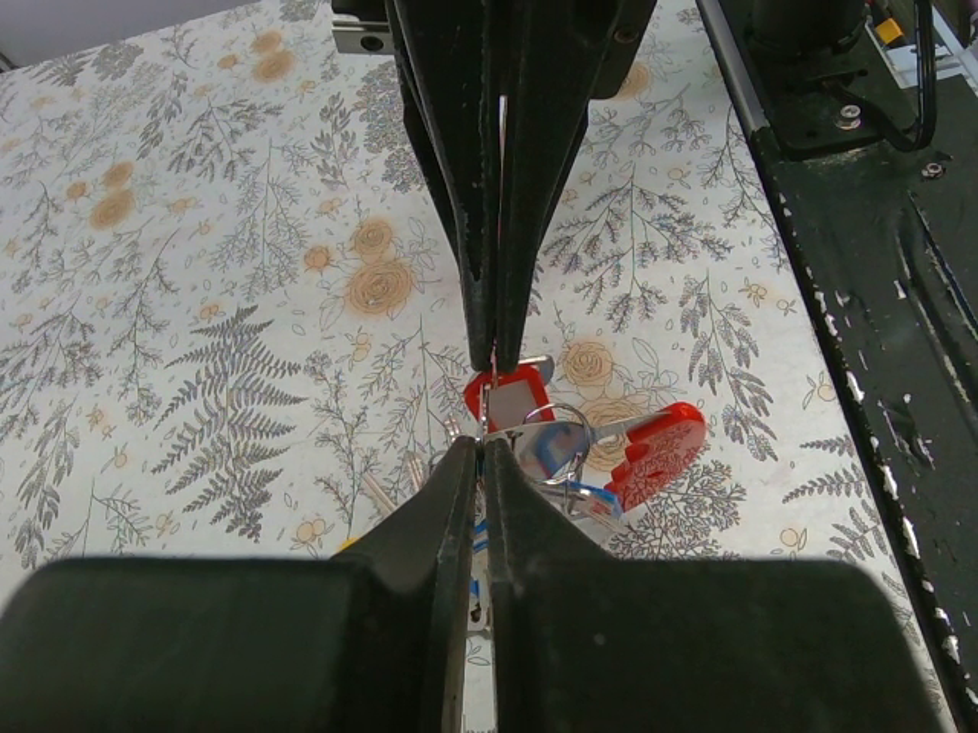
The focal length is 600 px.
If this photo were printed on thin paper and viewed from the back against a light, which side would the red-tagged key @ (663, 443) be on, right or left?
Left.
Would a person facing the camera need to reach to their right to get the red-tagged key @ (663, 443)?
No.
